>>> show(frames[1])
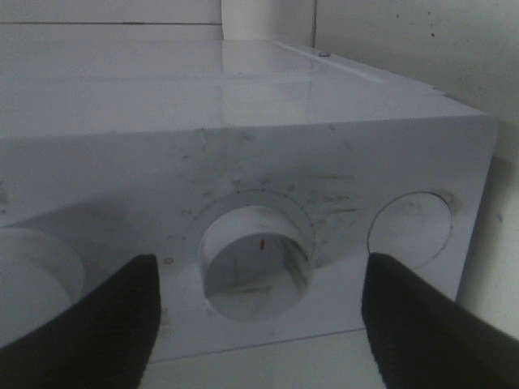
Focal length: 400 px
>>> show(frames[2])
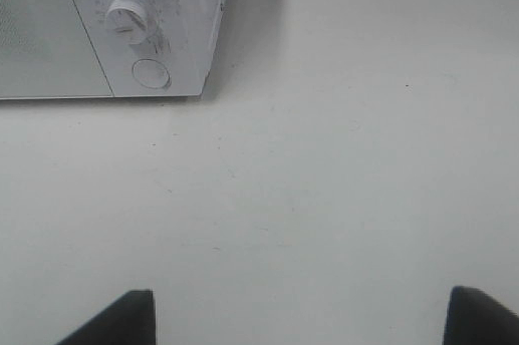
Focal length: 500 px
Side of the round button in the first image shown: right.
